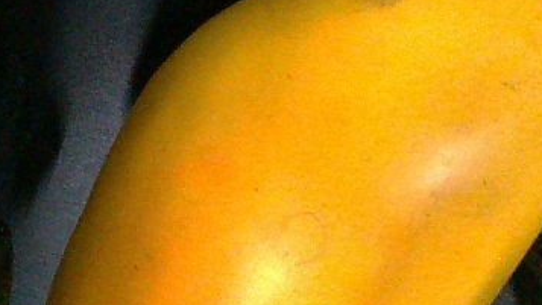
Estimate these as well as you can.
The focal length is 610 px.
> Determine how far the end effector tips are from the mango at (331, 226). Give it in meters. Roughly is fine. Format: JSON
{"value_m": 0.03}
